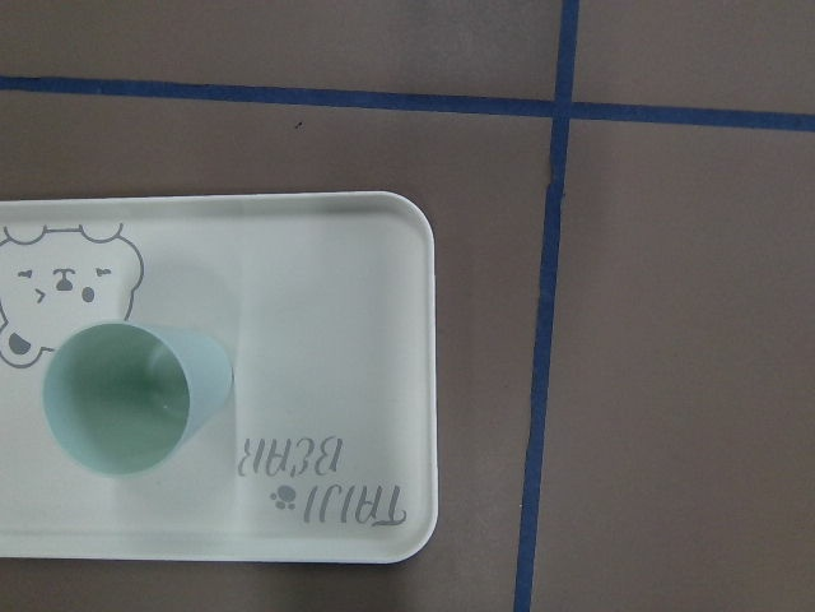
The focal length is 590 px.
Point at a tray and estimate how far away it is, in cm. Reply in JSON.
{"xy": [312, 468], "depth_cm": 36.4}
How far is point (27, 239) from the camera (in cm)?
37.0
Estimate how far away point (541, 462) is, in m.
0.356
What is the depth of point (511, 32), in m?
0.354
